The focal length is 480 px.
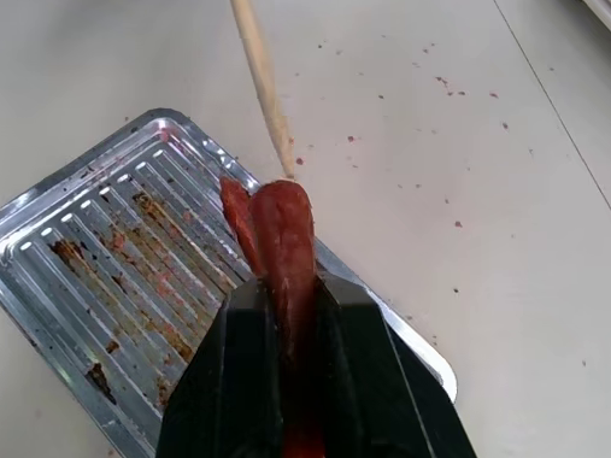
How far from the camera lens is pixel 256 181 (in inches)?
10.12

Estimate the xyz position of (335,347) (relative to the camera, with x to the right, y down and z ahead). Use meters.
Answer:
(0.004, 0.017, 0.068)

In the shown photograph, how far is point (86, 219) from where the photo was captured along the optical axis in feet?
0.757

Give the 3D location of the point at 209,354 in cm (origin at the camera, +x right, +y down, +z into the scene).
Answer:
(-1.4, 1.8, 6.8)

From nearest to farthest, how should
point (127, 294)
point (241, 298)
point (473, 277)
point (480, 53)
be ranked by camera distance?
point (241, 298) → point (127, 294) → point (473, 277) → point (480, 53)

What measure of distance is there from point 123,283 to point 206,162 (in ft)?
0.261

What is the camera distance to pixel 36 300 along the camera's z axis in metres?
0.209

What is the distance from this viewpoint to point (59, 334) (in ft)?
0.671

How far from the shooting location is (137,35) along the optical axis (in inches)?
12.00

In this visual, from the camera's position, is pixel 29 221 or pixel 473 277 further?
pixel 473 277

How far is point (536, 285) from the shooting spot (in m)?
0.274

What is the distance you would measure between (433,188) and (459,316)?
79 millimetres

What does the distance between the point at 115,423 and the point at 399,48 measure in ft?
0.964

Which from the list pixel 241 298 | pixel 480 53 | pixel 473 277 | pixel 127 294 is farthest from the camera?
pixel 480 53

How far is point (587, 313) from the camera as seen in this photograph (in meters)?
0.270

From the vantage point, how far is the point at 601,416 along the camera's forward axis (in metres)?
0.247

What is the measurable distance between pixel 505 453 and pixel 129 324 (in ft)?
0.629

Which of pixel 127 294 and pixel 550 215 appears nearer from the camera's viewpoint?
pixel 127 294

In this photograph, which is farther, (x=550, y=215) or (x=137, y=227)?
(x=550, y=215)

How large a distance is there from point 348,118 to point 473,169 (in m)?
0.083

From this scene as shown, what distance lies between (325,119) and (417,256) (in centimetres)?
10.5

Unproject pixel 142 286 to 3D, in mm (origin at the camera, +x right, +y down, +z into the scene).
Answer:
(-78, 28, 223)

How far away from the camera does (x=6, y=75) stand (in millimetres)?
271
